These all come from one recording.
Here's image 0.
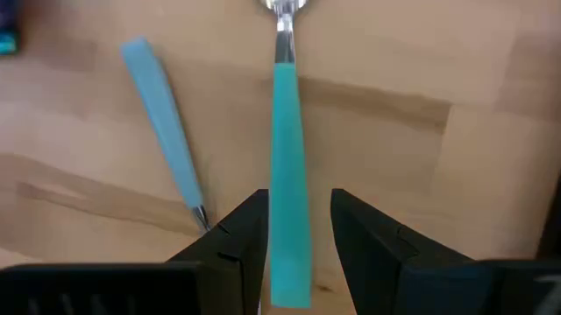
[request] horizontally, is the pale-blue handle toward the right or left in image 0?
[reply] Left.
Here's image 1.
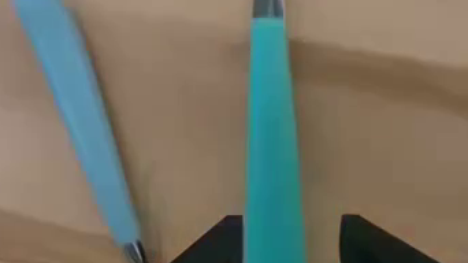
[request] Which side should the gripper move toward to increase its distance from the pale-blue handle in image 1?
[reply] Right.
